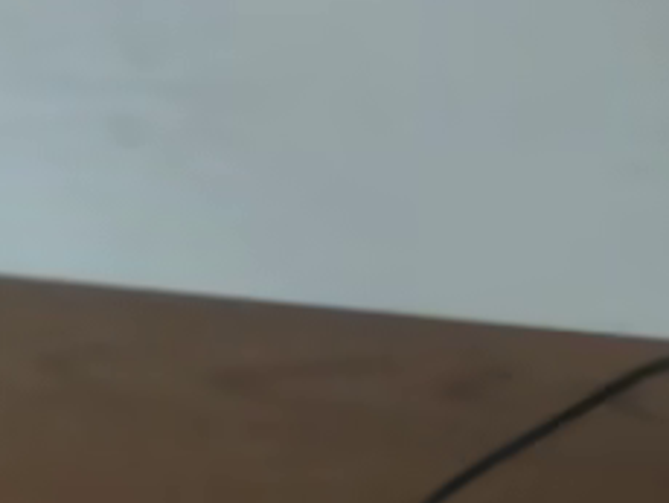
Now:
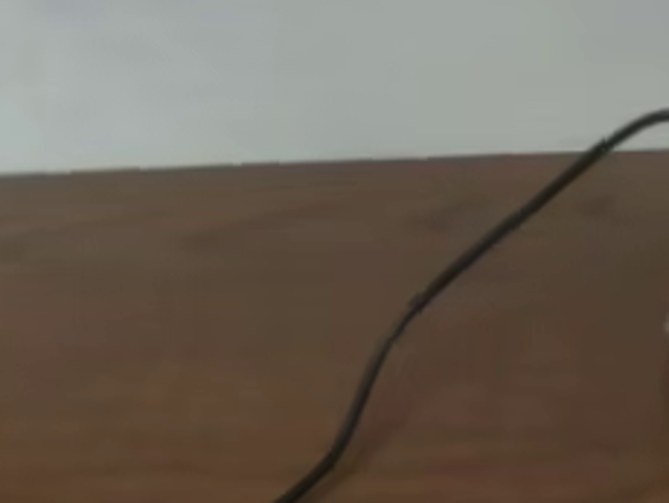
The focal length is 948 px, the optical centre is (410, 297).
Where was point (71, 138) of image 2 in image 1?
[125, 258]
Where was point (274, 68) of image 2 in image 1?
[328, 220]
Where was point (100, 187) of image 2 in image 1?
[145, 310]
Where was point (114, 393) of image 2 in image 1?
out of view
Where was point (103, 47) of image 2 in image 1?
[169, 181]
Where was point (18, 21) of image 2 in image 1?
[95, 147]
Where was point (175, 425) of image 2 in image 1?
out of view
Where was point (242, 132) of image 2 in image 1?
[289, 275]
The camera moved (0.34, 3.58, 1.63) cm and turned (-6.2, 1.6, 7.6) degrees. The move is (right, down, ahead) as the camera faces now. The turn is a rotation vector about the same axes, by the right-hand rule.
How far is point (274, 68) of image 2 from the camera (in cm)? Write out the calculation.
Same point in image 1: (328, 220)
Lens distortion: small
Corrected for the turn = (328, 220) rotated by (6.2, -1.6, -7.6) degrees = (283, 129)
Shift in y = 129 - 68 = 61 px
Pixels from centre = 129 - 297 = -168 px
Depth = (focal length * move down - pixels from centre * move ahead) / shift = (948 * 3.58 - (-168) * 1.63) / 61 = (3393.84 - (-273.84)) / 61 = 3667.68 / 61 = 60.1 cm
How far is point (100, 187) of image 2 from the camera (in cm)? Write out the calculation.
Same point in image 1: (145, 310)
Lens distortion: small
Corrected for the turn = (145, 310) rotated by (6.2, -1.6, -7.6) degrees = (113, 244)
Shift in y = 244 - 187 = 57 px
Pixels from centre = 244 - 297 = -53 px
Depth = (focal length * move down - pixels from centre * move ahead) / shift = (948 * 3.58 - (-53) * 1.63) / 57 = (3393.84 - (-86.39)) / 57 = 3480.23 / 57 = 61.1 cm
